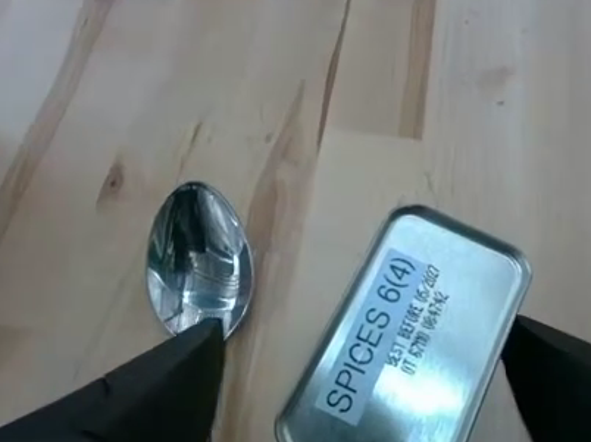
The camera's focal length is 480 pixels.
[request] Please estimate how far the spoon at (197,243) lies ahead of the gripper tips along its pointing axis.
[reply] Approx. 6.2 centimetres.
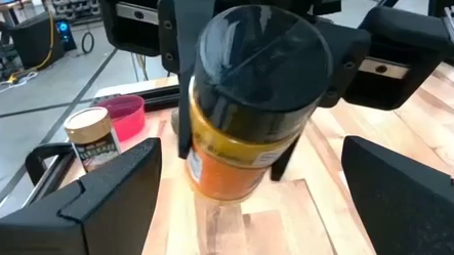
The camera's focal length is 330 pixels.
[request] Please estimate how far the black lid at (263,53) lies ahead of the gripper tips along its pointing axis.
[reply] Approx. 0.6 centimetres.
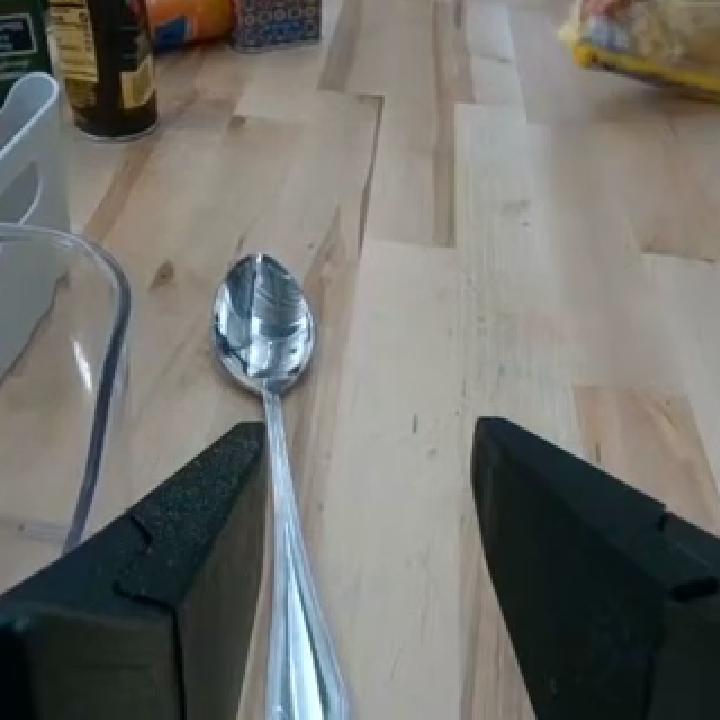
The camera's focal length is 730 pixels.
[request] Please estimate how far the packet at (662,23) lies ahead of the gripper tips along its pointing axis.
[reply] Approx. 38.0 centimetres.
